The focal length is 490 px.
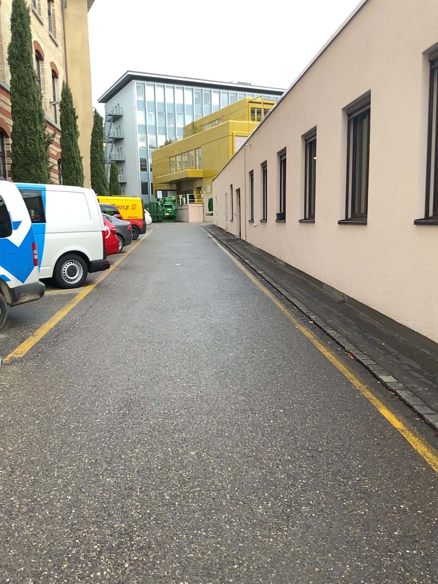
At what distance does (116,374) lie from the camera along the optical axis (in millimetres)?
4367

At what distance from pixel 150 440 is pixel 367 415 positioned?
1630 millimetres

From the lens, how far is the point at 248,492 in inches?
104

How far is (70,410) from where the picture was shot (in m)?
3.62

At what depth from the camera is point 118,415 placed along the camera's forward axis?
3.56 m

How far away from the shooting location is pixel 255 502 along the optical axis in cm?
256

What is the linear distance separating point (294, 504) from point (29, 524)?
1.33m

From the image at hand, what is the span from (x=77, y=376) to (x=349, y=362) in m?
2.60

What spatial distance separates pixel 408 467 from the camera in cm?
293

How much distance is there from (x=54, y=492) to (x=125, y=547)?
0.61 m

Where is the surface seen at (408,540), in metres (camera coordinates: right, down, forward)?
(0.90, 1.20, 2.29)

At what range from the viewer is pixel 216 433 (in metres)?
3.31

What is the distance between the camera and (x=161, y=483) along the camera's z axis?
272 cm

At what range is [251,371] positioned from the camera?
4.44 m

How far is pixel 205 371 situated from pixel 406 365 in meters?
1.94

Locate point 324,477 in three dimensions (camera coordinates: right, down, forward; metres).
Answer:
(0.61, 1.11, 2.82)

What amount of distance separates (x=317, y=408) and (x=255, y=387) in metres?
0.57

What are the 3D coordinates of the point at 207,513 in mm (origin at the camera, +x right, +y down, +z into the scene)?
(-53, 1155, 2461)
